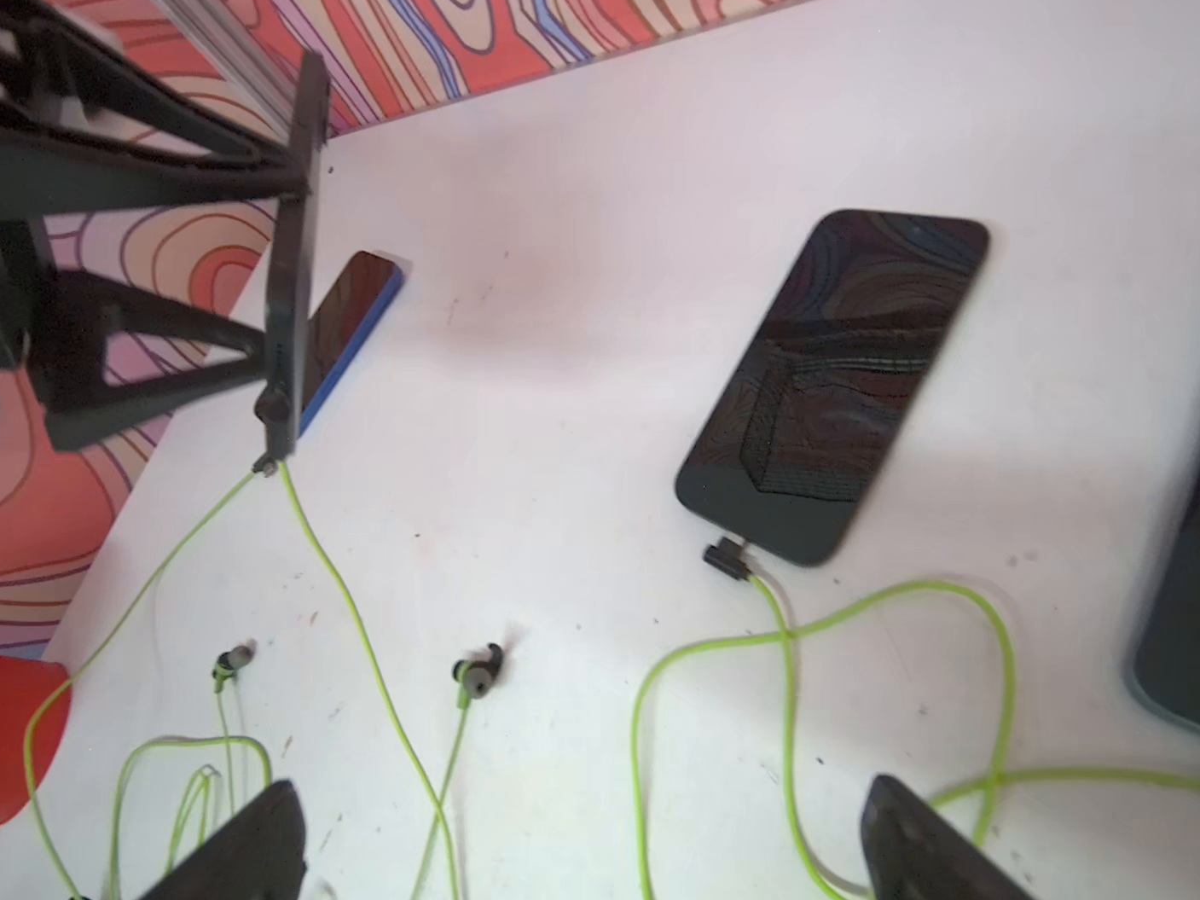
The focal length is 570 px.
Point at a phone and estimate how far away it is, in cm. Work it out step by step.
Position in the image: (781, 465)
Opposite edges: (743, 537), (912, 215)
Size in the image = sqrt((912 - 743)^2 + (537 - 215)^2) = 364 px
True size ≈ 15.2 cm
Depth = focal length * true size / size in the image = 570 * 15.2 / 364 = 23.8 cm
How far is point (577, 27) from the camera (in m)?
0.448
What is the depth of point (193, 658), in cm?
37.6
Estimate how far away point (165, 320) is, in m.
0.225
